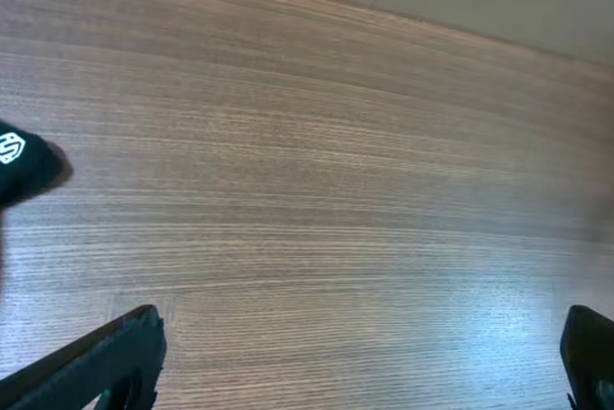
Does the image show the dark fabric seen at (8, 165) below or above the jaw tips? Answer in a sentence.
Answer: In the image, the dark fabric seen at (8, 165) is above the jaw tips.
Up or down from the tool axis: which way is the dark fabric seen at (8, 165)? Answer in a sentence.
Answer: It's down in the gripper's frame.
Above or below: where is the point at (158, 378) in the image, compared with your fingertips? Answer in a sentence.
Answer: The point at (158, 378) appears below the fingertips in the image.
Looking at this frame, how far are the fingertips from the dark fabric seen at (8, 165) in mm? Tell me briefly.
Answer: Estimated at 280 mm.
